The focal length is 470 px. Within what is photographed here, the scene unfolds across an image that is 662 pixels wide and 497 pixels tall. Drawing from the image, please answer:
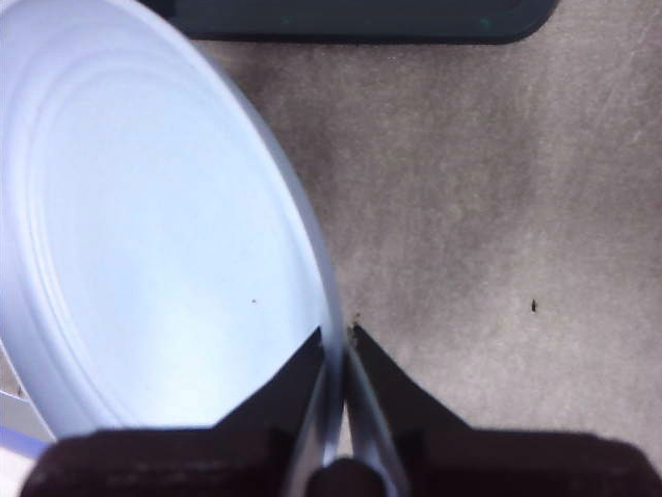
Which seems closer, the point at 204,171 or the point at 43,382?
the point at 204,171

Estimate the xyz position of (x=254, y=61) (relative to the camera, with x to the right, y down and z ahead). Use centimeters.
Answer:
(-4.6, -11.2, 28.2)

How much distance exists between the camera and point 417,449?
6.2cm

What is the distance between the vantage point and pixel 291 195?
117mm

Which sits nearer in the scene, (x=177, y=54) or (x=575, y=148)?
(x=177, y=54)

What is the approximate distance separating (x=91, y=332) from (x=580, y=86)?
24.8 centimetres

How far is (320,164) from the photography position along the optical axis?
26.5 centimetres

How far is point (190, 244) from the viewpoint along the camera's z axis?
0.16 metres

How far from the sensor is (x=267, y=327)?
15.2 cm

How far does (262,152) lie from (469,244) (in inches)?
5.77

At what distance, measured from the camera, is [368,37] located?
9.92 inches

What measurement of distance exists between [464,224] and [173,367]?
150 mm

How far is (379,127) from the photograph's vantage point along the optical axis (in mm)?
253

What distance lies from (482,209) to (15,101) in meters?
0.20

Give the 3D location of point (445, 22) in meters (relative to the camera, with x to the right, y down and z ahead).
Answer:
(0.057, -0.114, 0.235)

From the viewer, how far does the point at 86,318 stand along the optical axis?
20.9cm

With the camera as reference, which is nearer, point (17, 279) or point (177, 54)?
point (177, 54)
